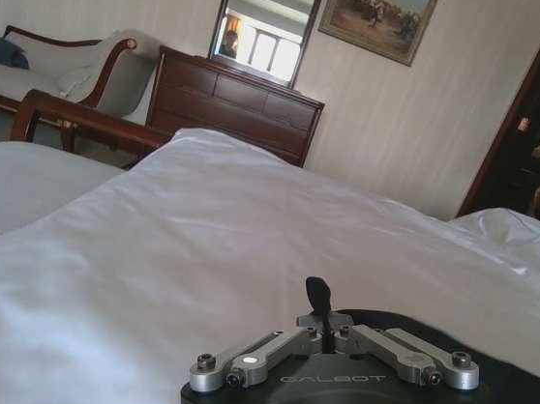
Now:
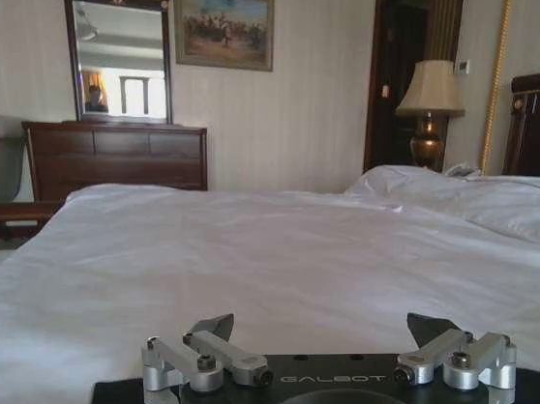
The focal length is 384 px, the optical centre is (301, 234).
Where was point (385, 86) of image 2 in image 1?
[525, 118]
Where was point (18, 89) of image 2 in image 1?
[167, 14]
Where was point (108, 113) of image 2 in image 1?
[236, 60]
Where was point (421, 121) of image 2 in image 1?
out of view
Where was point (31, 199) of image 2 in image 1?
[143, 122]
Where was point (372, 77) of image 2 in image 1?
[514, 104]
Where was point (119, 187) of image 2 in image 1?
[228, 139]
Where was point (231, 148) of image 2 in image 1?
[340, 131]
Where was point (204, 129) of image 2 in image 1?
[322, 105]
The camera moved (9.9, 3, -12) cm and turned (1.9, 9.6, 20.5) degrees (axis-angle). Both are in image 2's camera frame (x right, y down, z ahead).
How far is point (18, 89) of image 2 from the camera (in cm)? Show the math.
In image 1: (167, 14)
Lens distortion: small
Without the rotation = (167, 14) rotated by (-1.9, -9.6, -20.5) degrees = (19, 88)
Parallax in x = 19 - 18 = 1 px, too small to triangulate
Estimated depth ≈ 271.3 cm
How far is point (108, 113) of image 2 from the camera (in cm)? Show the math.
In image 1: (236, 60)
Lens distortion: small
Without the rotation = (236, 60) rotated by (-1.9, -9.6, -20.5) degrees = (112, 112)
Parallax in x = 112 - 108 = 4 px, too small to triangulate
Estimated depth ≈ 291.3 cm
